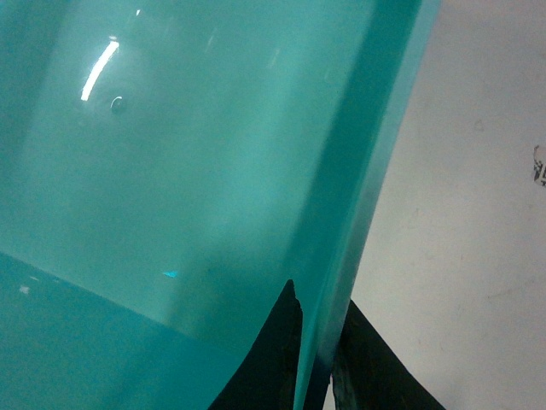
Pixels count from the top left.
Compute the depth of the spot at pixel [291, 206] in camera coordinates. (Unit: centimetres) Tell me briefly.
Somewhere near 18.3 cm.
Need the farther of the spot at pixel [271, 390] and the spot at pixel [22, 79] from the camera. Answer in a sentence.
The spot at pixel [22, 79] is the farther one.
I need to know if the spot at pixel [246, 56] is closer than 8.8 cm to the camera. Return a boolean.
false
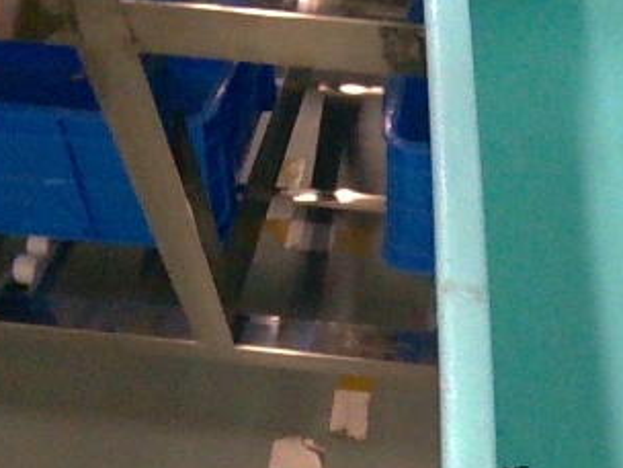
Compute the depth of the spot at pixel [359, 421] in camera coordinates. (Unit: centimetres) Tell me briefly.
Somewhere near 102.8 cm.
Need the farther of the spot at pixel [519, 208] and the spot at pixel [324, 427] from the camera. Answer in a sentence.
The spot at pixel [324, 427] is the farther one.
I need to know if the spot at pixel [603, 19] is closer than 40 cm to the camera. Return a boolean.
true
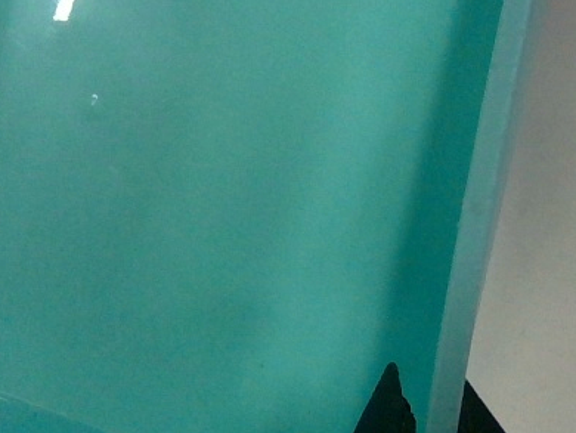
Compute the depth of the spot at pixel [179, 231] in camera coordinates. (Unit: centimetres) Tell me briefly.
Somewhere near 20.9 cm.
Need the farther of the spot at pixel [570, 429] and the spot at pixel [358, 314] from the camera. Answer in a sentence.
The spot at pixel [570, 429] is the farther one.
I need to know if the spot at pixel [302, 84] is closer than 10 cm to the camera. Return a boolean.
false
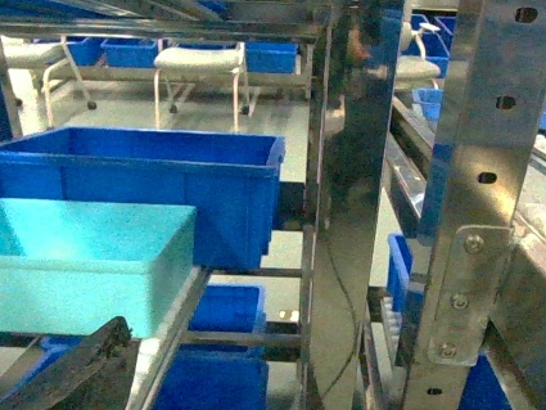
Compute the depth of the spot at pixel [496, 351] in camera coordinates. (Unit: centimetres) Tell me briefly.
Somewhere near 37.1 cm.
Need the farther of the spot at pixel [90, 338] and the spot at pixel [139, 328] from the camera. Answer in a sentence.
The spot at pixel [139, 328] is the farther one.
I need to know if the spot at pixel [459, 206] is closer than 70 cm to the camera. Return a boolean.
true
